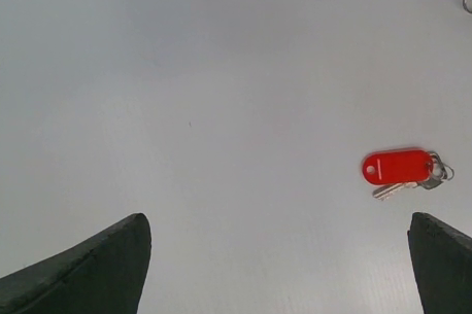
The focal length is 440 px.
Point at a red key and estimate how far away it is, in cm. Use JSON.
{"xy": [404, 166], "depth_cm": 30.9}
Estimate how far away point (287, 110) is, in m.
0.310
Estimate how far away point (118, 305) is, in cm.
12.0
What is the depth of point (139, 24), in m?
0.305
